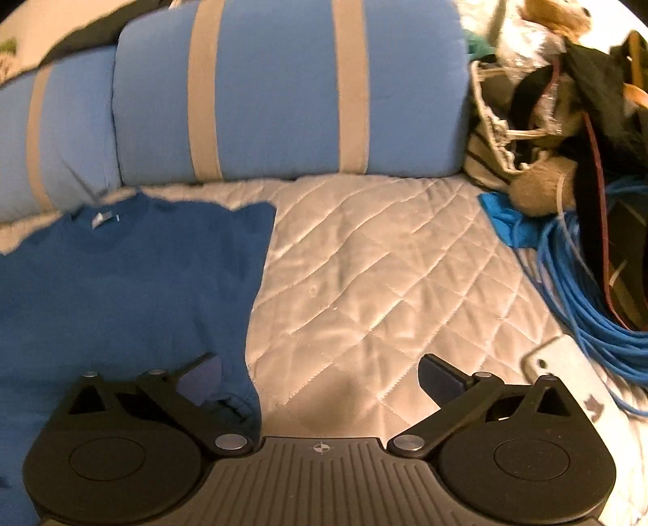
Is it the sweater seen at (x=121, y=291) or the white phone seen at (x=567, y=364) that's farther from the camera?
=> That would be the sweater.
How far from the camera would you say the bed seen at (x=385, y=275) is? Report lengths in millimeters.
=> 282 mm from the camera.
what is distance of pixel (x=466, y=351) to the camera
Report lengths in millimeters.
=> Maybe 221 mm.
Pixel (x=518, y=230) is how far from the camera? Report lengths in millimeters.
=> Somewhere near 334 mm.
In this image, which is closer: pixel (x=135, y=176) or pixel (x=420, y=433)?
=> Closer: pixel (x=420, y=433)
Depth estimate for pixel (x=416, y=257), please. Report lengths in millimeters.
=> The depth is 302 mm.
